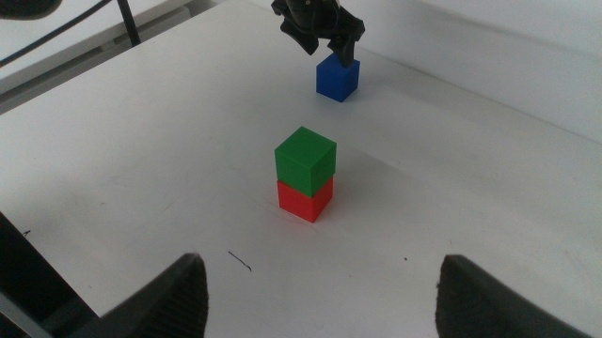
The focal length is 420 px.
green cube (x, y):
<304, 159>
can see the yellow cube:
no
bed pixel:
not in this picture
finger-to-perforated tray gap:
no perforated tray in view
